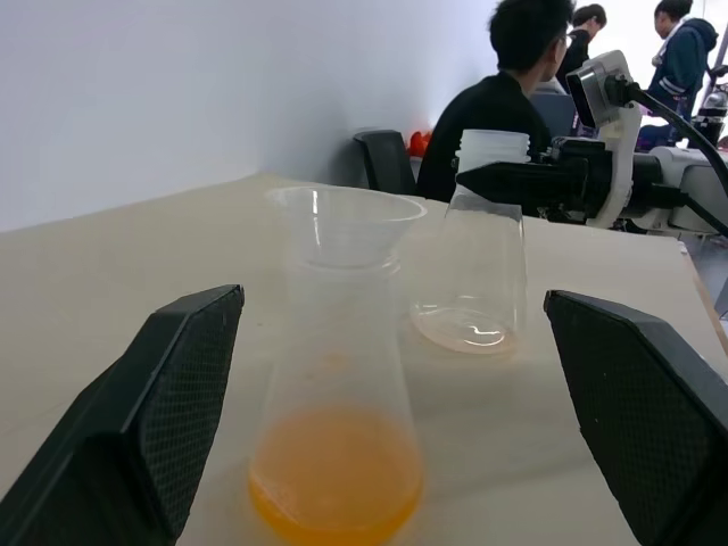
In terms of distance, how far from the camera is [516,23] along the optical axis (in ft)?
3.131

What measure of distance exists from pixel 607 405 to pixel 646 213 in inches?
11.27

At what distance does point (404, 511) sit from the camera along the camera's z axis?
207mm

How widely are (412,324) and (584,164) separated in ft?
0.584

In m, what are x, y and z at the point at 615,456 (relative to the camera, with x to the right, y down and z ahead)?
(0.042, 0.031, 0.074)

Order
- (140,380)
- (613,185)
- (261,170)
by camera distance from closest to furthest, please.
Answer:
1. (140,380)
2. (613,185)
3. (261,170)

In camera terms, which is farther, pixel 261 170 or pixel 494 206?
pixel 261 170

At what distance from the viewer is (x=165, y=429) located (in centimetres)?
6.3

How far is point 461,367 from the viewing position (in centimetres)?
33.2

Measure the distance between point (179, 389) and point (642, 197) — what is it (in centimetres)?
32.7

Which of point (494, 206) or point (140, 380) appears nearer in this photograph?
point (140, 380)

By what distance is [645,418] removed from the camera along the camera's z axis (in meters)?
0.067

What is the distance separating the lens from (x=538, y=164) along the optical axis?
0.307 meters

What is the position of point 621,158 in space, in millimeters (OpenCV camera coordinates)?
(163, -73, 278)

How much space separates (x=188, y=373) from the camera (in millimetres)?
70

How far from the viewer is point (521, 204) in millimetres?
317

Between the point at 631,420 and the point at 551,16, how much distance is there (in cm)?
110.8
